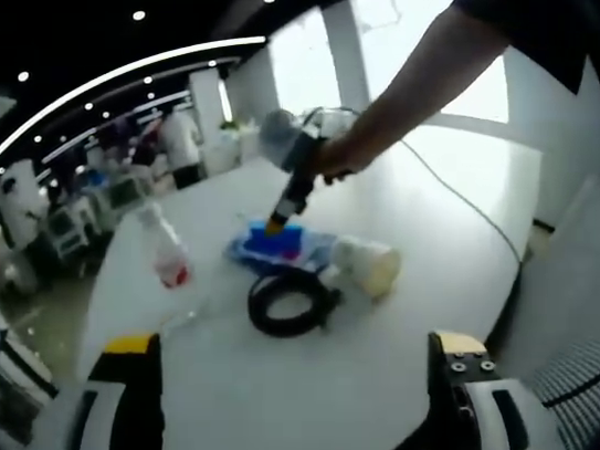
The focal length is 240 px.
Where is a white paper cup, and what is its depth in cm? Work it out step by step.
Pixel: (371, 262)
Opposite edges: (352, 278), (381, 244)
Span in pixels = √((381 − 352)² + (278 − 244)²) = 45 px
Real span ≈ 5.7 cm
Distance = focal length × real span / span in pixels = 240 × 5.7 / 45 = 30.4 cm
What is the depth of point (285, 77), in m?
3.648
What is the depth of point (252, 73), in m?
4.316
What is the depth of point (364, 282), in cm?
28.7
